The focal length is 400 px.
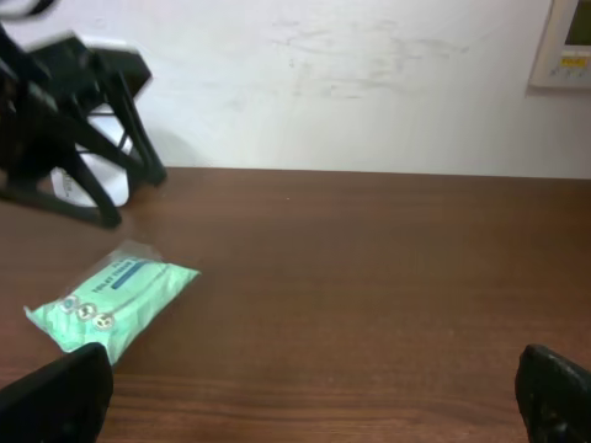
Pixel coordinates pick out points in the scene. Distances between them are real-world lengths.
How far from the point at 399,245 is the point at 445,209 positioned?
0.402 feet

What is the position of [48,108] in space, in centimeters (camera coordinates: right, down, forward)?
(-13.5, -6.2, 22.2)

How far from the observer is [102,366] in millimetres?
95

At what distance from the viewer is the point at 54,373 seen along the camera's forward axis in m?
0.079

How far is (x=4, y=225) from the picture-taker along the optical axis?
0.469 meters

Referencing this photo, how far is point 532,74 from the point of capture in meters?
0.550

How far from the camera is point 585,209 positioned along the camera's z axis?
0.542m

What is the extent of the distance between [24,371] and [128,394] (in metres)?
0.085

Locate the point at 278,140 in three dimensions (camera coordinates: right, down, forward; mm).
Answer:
(-25, -123, 611)

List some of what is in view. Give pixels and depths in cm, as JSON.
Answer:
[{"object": "packet", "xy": [112, 295], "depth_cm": 30.6}]

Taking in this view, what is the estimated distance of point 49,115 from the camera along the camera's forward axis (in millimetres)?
223

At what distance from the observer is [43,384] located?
0.247 ft

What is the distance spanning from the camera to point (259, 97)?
0.579 metres

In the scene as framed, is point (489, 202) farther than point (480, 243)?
Yes

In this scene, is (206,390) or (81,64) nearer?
(81,64)

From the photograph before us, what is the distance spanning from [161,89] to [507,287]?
0.512m

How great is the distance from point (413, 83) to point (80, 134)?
1.521ft

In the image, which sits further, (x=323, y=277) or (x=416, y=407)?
(x=323, y=277)
